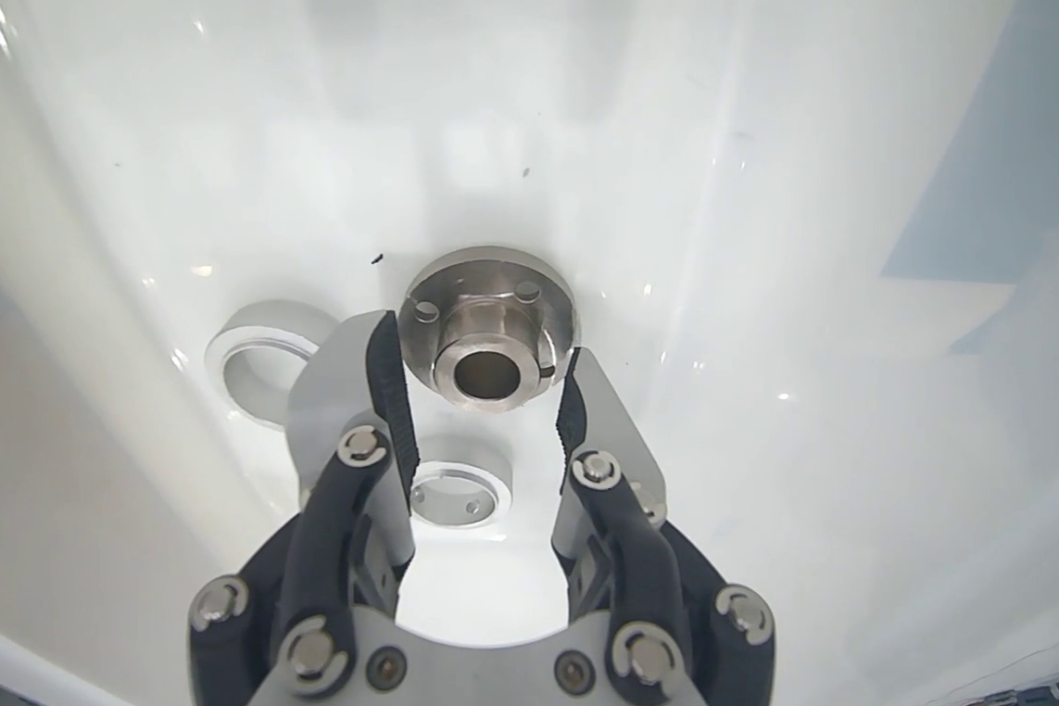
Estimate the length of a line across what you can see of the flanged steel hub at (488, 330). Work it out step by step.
Physical size: about 4.7 cm
Edges: (472, 248), (505, 411)
Apparent size = sqrt((505 - 472)^2 + (411 - 248)^2) = 166 px
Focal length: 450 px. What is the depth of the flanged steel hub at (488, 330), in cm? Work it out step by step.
Depth = focal length * physical size / apparent size = 450 * 4.7 / 166 = 12.7 cm
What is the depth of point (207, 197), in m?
0.120
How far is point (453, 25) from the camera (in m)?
0.094
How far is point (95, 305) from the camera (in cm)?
14.8
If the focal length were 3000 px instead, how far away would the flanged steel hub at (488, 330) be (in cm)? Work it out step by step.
Depth = focal length * physical size / apparent size = 3000 * 4.7 / 166 = 84.9 cm
